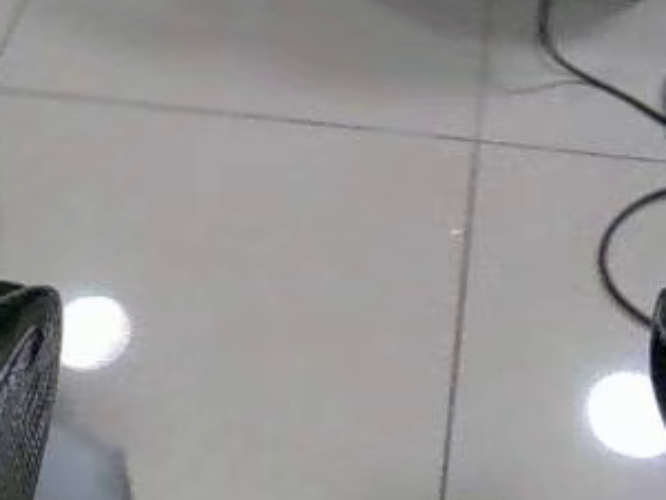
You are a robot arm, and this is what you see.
<question>Distance of the surface at (505, 361) from camera < 46cm?</question>
<answer>No</answer>
<question>Camera-to-surface at (545, 43) range? In cm, please.</question>
<answer>97.6cm</answer>
<question>checking depth order, the surface at (381, 350) or the surface at (330, 38) nearer the camera?</question>
<answer>The surface at (381, 350)</answer>
<question>Give an estimate of the distance between the surface at (507, 25) and the surface at (545, 43). In cm, please.</question>
<answer>4.6cm</answer>
<question>Which is nearer to the camera, would you say: the surface at (507, 25) or the surface at (587, 339)?</question>
<answer>The surface at (587, 339)</answer>
